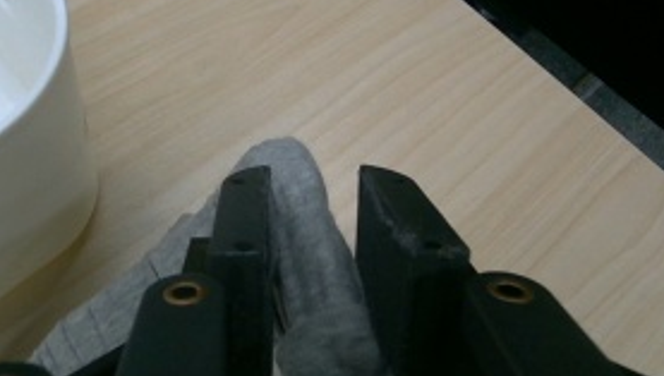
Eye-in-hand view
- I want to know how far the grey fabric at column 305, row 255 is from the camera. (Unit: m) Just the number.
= 0.120
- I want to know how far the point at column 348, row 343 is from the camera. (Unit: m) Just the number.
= 0.097
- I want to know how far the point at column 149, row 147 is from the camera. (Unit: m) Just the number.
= 0.211
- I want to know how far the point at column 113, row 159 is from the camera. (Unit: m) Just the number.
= 0.205
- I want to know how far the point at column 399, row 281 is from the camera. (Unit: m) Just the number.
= 0.084
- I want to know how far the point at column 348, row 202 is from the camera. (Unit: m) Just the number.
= 0.223
